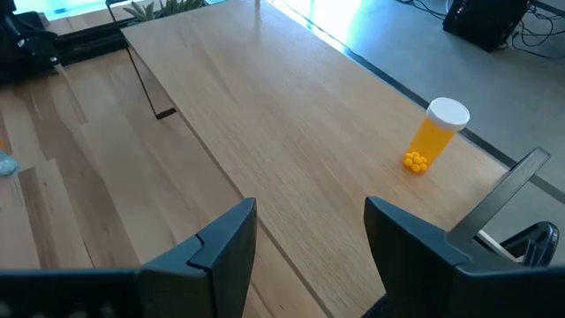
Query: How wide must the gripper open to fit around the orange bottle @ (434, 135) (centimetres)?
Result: The orange bottle @ (434, 135): about 2.2cm.
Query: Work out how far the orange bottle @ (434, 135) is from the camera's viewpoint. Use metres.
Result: It's about 0.202m away.
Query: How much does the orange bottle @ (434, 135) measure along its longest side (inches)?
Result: I'd put the orange bottle @ (434, 135) at 2.5in.
